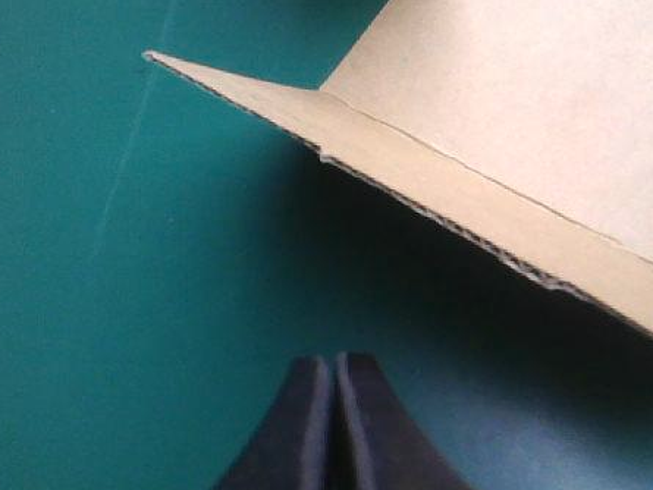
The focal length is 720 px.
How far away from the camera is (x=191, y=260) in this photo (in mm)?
256

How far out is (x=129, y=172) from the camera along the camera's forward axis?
0.275 metres

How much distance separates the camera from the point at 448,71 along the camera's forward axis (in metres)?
0.258

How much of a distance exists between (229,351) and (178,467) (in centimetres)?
3.9

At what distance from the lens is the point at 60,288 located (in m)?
0.263

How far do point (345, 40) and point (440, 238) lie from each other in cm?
9.0

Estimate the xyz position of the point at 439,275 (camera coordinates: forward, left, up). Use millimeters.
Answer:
(234, -36, -10)

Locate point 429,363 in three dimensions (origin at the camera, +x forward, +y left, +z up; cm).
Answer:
(22.5, -3.2, -3.6)

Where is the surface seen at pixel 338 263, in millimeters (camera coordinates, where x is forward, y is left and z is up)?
(243, -4, -6)

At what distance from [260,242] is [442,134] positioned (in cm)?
7.3

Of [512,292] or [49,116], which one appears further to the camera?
[49,116]

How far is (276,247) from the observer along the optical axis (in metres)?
0.250

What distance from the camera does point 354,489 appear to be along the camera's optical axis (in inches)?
3.35

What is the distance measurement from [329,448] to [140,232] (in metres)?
0.182

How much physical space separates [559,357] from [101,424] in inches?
5.78

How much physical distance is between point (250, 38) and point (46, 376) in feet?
0.481

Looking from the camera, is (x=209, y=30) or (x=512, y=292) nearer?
(x=512, y=292)

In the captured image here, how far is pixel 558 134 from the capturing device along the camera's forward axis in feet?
0.790

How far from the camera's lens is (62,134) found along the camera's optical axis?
0.946 ft

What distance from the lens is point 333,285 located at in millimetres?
241
